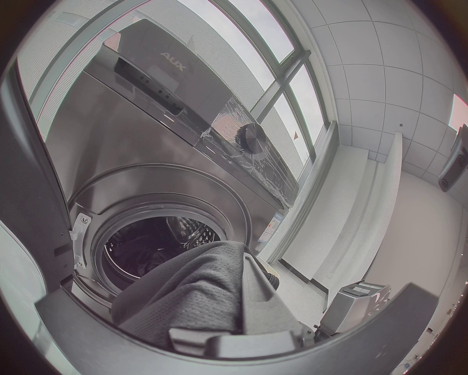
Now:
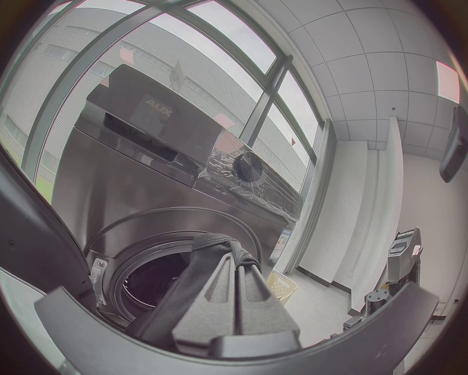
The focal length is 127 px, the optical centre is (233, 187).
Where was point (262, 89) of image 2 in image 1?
[274, 78]
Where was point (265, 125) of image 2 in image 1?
[269, 115]
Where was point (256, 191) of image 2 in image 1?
[256, 165]
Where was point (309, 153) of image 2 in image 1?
[309, 150]
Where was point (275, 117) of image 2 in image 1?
[281, 108]
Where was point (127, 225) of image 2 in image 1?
[119, 178]
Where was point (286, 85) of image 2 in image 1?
[299, 79]
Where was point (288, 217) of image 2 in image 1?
[282, 201]
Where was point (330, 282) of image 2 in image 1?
[309, 279]
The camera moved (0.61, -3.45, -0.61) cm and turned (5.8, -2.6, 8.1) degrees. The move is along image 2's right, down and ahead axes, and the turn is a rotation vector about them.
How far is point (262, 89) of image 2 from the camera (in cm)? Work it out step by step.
Same point in image 1: (274, 78)
Lens distortion: too large to triangulate
Depth by eye: about 113.8 cm
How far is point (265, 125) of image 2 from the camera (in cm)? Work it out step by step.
Same point in image 1: (269, 115)
Lens distortion: too large to triangulate
Depth by eye: about 120.4 cm
